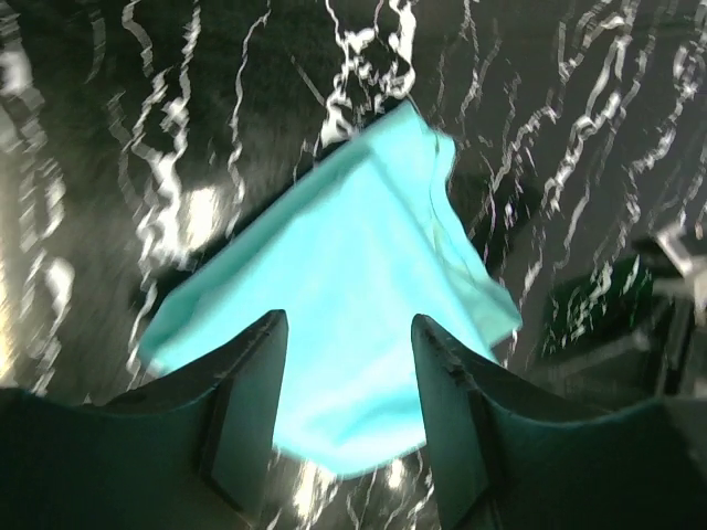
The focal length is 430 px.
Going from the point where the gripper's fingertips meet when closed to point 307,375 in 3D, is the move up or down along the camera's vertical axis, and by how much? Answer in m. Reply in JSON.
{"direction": "down", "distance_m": 0.051}

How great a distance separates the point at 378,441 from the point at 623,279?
1.165 feet

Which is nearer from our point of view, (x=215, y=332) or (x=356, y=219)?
(x=215, y=332)

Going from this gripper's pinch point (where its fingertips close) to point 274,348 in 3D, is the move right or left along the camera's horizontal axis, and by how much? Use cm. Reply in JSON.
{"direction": "left", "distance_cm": 2.2}

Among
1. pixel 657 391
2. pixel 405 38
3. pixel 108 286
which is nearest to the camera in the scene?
pixel 108 286

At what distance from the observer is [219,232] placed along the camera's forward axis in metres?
0.253

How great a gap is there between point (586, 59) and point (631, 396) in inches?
10.19

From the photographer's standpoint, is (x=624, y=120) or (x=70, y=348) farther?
(x=624, y=120)

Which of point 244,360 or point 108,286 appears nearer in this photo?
point 244,360

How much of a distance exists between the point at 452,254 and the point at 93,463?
304mm

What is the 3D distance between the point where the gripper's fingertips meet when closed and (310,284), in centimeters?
12.3

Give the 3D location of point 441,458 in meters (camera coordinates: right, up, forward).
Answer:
(0.021, -0.046, 0.103)

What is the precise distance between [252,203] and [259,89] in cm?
6.3

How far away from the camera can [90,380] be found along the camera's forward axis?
251 mm

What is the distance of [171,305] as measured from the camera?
0.235 metres

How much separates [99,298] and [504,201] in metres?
0.296

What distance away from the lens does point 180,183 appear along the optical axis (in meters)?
0.233

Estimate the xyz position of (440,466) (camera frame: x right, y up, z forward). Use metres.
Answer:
(0.021, -0.048, 0.105)

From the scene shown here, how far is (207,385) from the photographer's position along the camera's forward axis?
0.083 m

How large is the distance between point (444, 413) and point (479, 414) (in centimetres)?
2.8

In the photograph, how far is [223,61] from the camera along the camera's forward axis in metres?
0.219

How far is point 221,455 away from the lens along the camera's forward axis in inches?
3.13

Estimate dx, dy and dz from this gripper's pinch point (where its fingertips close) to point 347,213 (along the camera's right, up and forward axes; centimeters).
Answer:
(-0.3, 5.4, 11.9)

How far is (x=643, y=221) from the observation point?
0.462m

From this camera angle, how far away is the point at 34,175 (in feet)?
0.660

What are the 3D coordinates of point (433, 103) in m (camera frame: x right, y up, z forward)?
(0.052, 0.110, 0.285)

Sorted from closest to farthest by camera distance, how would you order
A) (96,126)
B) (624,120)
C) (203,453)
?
(203,453)
(96,126)
(624,120)
